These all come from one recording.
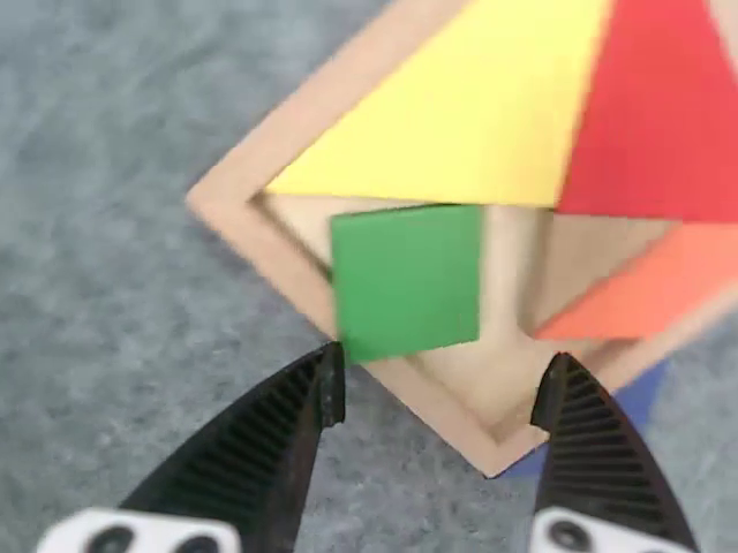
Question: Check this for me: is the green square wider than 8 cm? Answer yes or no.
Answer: no

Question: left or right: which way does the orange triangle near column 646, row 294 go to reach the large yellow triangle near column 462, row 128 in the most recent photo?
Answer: left

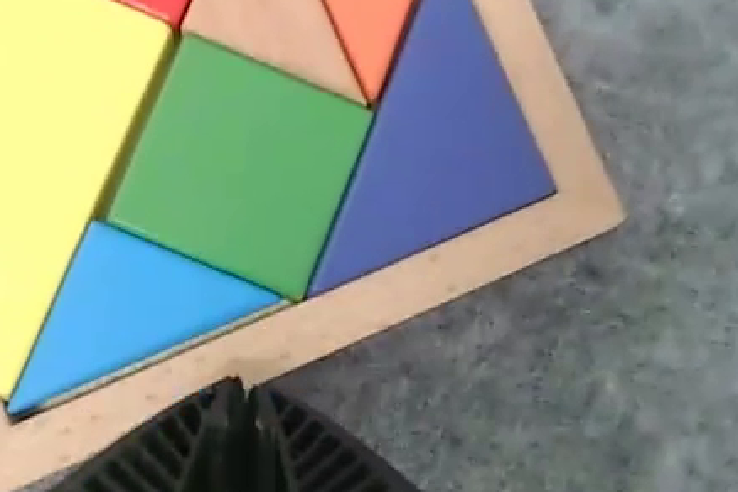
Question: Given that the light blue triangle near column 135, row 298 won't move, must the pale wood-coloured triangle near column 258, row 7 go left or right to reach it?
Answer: left

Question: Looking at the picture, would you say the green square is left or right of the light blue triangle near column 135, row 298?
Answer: right

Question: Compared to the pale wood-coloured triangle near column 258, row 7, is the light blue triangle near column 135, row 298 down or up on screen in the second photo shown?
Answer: down

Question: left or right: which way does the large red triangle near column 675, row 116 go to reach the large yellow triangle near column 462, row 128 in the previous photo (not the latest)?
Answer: left

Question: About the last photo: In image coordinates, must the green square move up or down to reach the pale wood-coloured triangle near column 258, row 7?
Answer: up

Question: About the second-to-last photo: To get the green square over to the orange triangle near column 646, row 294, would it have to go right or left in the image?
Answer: right

